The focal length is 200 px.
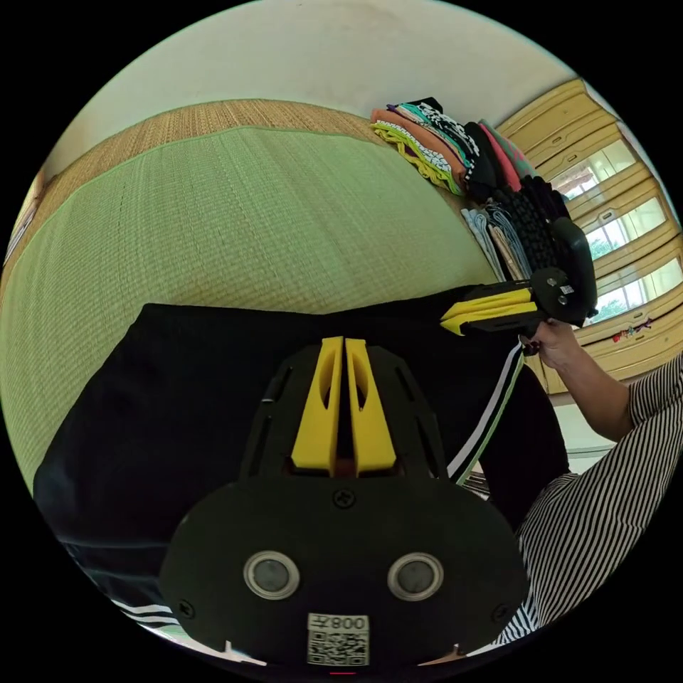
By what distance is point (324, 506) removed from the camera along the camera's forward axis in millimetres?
45

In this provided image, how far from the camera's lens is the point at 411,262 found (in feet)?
0.978

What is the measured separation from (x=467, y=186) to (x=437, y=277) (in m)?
0.449

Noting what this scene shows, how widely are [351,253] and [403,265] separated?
9.0cm

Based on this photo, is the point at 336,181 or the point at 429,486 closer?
the point at 429,486

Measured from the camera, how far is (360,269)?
24.7 centimetres

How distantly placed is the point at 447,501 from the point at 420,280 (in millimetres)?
307

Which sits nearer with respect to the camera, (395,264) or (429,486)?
(429,486)

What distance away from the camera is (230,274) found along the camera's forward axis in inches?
6.95

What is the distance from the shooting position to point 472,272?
0.399 meters

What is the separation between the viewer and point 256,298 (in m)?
0.183

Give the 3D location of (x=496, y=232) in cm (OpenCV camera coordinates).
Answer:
(44.2, -33.9, 42.8)

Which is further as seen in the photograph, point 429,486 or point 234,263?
point 234,263

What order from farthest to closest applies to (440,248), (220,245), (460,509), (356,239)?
(440,248), (356,239), (220,245), (460,509)

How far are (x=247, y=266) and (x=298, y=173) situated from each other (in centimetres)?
20.7

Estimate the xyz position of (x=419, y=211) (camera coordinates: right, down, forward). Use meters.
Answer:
(0.160, -0.298, 0.362)

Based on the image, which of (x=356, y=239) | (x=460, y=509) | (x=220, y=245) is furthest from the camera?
(x=356, y=239)

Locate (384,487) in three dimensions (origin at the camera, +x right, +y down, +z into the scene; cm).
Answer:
(1.1, 4.1, 5.0)

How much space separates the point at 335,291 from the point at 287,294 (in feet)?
0.183

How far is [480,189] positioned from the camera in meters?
0.395

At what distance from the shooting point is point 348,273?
0.778ft

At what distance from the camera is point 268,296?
0.621ft

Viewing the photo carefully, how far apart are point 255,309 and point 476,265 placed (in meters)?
0.515
